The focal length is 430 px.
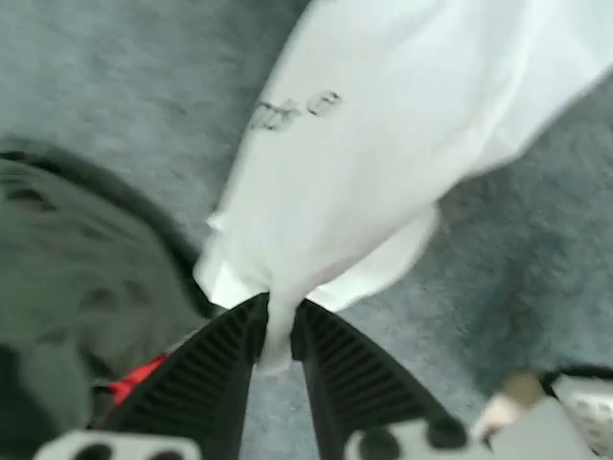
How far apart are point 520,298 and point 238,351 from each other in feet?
0.593

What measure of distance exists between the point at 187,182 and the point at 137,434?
0.188 metres

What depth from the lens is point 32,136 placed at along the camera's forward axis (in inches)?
10.16

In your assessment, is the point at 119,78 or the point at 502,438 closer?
the point at 502,438

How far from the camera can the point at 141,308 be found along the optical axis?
254 mm

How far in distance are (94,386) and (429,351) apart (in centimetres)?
20.1

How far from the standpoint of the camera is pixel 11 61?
248mm

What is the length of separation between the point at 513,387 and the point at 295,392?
125mm

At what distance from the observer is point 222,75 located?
229 mm

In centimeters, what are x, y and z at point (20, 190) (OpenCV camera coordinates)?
(-16.8, -2.4, 25.6)

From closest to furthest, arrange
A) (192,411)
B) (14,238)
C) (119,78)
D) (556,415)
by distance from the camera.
(192,411)
(556,415)
(119,78)
(14,238)

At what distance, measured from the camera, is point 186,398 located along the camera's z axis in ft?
0.286

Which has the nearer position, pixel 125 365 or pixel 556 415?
pixel 556 415

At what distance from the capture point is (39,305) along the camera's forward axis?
272 mm

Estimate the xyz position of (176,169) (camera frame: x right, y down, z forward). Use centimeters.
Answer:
(-7.3, -3.5, 24.7)

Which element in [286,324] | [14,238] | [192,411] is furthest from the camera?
[14,238]

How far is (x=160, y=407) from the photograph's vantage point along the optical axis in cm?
8.3

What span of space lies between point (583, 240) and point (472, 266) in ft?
0.178

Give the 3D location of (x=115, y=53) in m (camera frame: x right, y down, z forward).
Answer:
(-0.103, -0.097, 0.237)

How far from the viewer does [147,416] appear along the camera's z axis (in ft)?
0.265

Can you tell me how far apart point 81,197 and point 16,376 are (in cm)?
12.7

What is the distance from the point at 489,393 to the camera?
24.4 centimetres

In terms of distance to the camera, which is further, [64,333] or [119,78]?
[64,333]
